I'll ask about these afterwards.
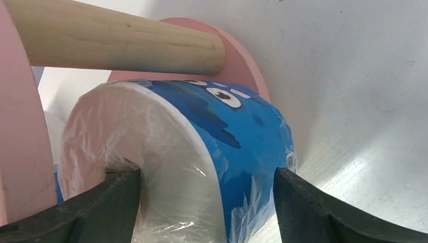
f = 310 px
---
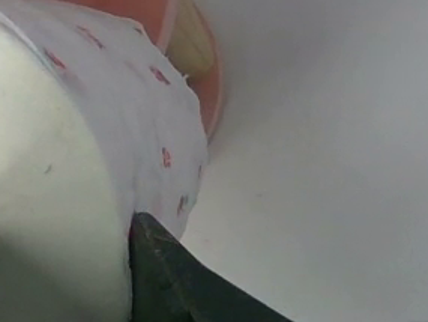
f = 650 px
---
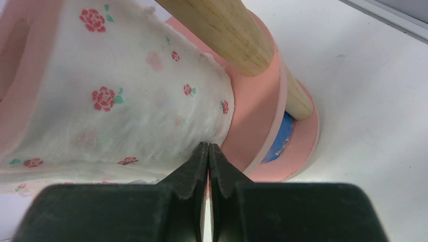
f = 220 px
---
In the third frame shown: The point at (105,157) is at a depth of 0.097m.
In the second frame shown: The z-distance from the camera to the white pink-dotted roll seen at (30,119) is 0.119m.
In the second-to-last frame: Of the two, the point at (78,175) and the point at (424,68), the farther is the point at (424,68).
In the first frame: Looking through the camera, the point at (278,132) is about 0.173m away.
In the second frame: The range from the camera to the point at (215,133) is 0.458m.
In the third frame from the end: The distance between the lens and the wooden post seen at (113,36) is 0.145m.
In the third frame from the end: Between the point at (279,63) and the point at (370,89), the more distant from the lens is the point at (279,63).
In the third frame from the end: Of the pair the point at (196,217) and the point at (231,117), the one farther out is the point at (231,117).
